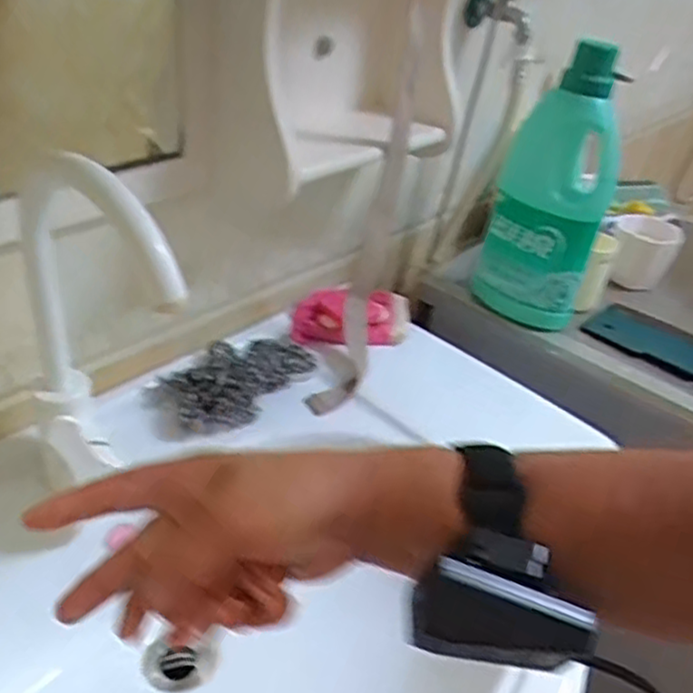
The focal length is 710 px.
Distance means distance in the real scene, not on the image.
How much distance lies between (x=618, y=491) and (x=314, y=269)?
0.64m

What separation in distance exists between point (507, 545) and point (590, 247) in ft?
2.24

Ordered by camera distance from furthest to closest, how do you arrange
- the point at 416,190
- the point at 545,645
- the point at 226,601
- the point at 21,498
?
the point at 416,190
the point at 21,498
the point at 226,601
the point at 545,645

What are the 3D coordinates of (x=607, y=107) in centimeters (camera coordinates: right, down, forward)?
(29.5, -27.1, 80.6)

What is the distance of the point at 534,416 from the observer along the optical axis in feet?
2.70

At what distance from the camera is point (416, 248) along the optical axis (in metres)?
1.02

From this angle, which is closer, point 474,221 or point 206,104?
point 206,104

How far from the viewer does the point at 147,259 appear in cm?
41.8

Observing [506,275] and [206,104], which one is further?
[506,275]

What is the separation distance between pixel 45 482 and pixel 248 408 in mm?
200

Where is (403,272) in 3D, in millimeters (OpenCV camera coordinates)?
(81, -106, 1023)

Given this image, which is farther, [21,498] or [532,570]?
[21,498]

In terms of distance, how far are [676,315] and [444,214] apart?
14.14 inches

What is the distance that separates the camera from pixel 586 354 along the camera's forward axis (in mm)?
886

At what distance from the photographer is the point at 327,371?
79.8cm

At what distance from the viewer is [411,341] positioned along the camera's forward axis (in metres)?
0.89

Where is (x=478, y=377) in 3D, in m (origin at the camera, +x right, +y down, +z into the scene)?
(0.159, 0.038, 0.858)

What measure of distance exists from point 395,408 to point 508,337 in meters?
0.18

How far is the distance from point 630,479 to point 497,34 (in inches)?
29.68

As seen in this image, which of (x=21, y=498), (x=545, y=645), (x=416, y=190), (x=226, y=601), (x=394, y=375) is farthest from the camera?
(x=416, y=190)

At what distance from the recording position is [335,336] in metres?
0.85

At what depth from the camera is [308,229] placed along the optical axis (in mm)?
873

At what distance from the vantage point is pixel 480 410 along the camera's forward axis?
2.779 feet
